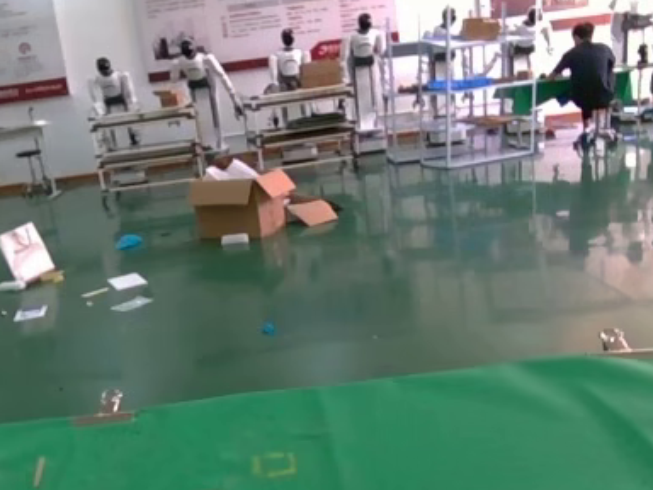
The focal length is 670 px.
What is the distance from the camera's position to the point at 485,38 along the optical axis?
17.253ft

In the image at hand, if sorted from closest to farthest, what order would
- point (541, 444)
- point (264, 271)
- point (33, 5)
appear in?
point (541, 444)
point (264, 271)
point (33, 5)

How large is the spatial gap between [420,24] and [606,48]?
4.952 ft

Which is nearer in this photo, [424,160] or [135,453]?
[135,453]

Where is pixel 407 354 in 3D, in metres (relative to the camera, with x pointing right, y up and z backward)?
(0.314, -0.435, -2.663)

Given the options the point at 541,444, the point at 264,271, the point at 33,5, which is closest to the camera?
the point at 541,444

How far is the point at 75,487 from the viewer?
611mm

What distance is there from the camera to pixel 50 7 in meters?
5.601

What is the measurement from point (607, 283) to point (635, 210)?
130.8 centimetres

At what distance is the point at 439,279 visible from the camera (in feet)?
11.307

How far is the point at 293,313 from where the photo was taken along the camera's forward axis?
315.5 centimetres

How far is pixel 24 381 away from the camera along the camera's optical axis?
8.644 ft

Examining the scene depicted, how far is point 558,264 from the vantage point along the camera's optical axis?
351.4 cm

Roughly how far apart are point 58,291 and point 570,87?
13.495 feet

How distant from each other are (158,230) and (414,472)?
4.437 m

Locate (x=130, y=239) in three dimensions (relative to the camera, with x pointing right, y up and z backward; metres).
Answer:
(-1.376, 0.042, -4.565)

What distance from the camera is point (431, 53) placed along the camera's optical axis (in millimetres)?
5466

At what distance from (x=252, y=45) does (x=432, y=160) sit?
6.250 ft

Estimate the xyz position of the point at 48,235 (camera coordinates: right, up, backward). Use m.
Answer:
(-2.084, 0.073, -4.826)

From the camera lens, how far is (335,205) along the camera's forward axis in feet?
16.698

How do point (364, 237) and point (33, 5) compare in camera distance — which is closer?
point (364, 237)

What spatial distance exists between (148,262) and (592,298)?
2506 mm

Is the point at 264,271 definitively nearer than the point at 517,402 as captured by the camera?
No
